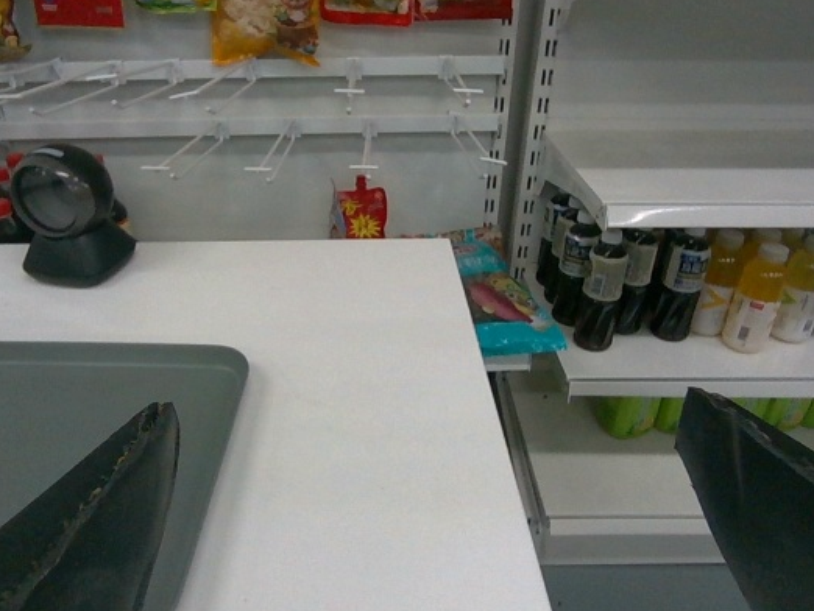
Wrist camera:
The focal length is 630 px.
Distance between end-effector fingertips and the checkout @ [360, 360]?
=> It's 0.417 meters.
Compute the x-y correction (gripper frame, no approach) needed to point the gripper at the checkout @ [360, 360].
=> You'd move 0.022 meters to the left and 0.247 meters down.
